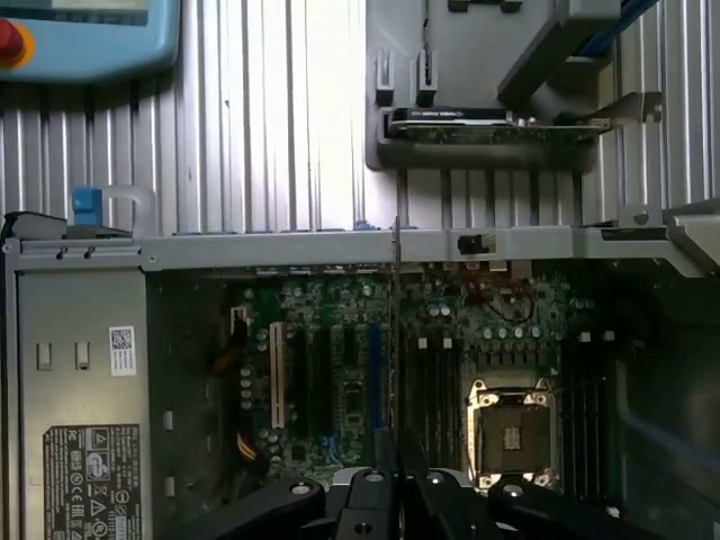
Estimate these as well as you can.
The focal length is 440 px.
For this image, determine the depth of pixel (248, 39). Pixel (248, 39) lies at roughly 39.9 cm from the camera.
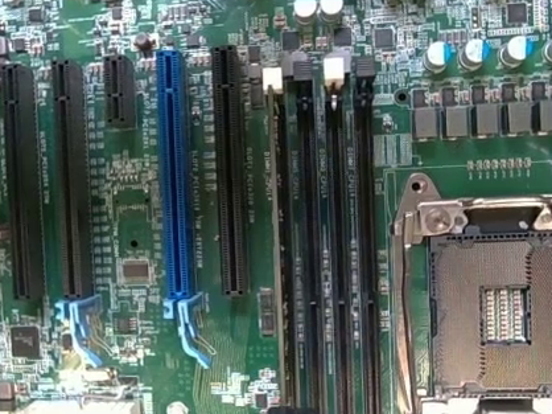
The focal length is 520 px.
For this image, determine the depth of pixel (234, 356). Pixel (234, 356) lies at roughly 19.6 cm from the camera.
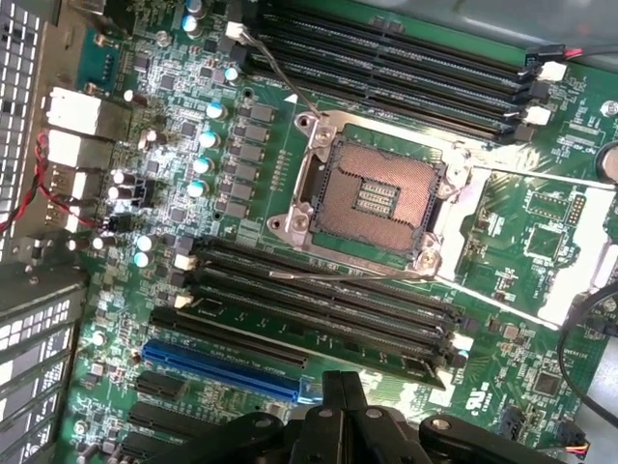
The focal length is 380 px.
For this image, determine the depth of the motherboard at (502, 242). The motherboard at (502, 242) lies at roughly 20.2 cm from the camera.
